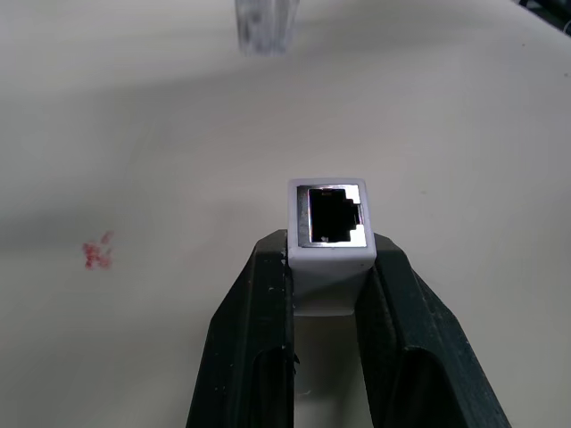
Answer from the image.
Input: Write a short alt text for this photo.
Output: Gripper holding a small white network connector
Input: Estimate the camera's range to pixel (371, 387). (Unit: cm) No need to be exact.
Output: 7 centimetres
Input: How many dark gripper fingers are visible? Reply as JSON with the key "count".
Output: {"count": 2}
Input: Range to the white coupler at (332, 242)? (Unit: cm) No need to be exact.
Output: 8 centimetres
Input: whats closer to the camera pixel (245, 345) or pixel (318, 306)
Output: pixel (245, 345)
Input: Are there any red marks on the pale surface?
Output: Yes, on the left side.
